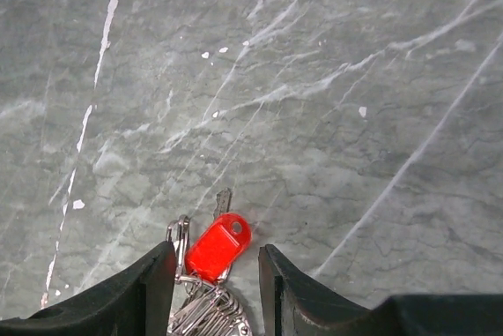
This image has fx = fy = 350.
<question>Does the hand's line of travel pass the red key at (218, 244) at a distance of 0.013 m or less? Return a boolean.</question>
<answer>False</answer>
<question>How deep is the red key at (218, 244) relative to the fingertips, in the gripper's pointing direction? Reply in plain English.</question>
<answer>0.021 m along the approach axis.</answer>
